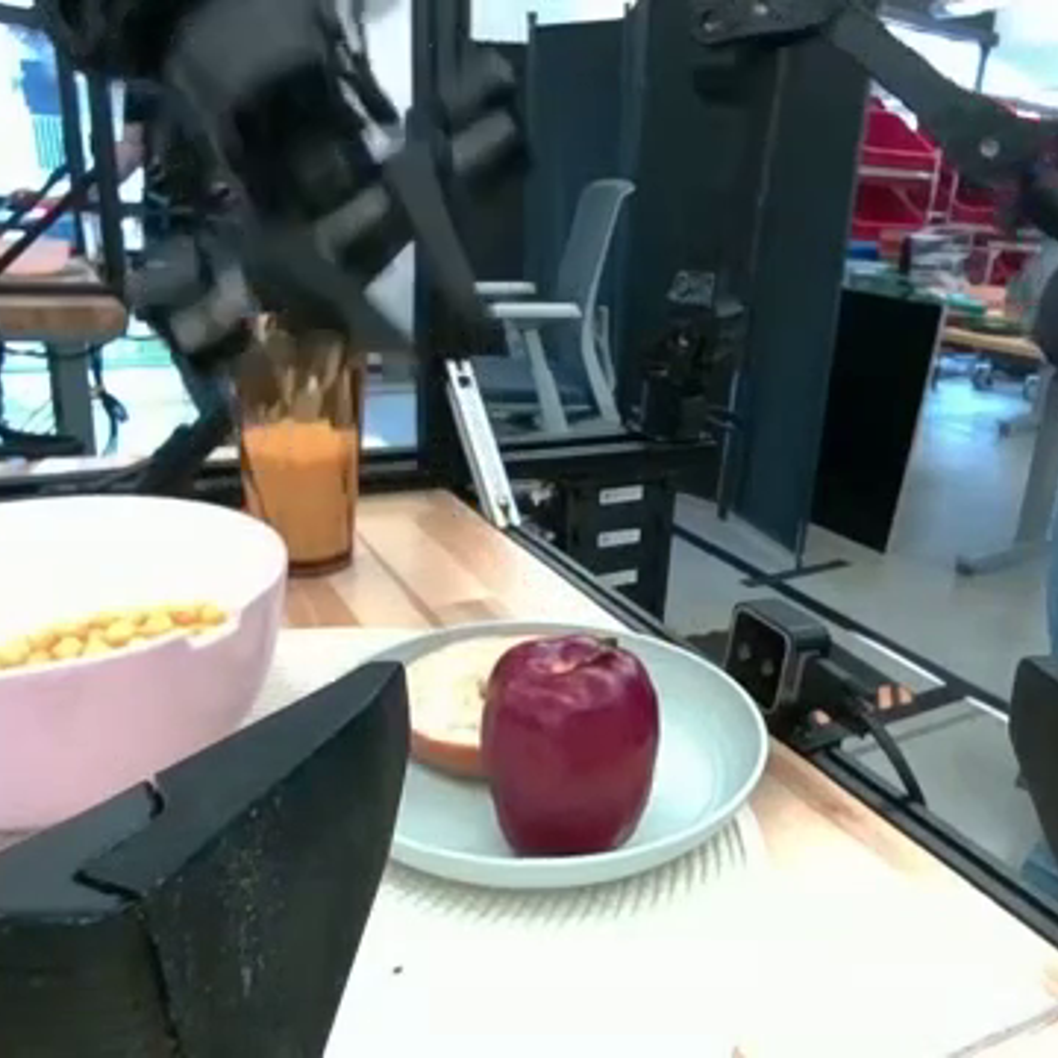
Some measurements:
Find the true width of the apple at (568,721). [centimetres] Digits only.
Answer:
6.2
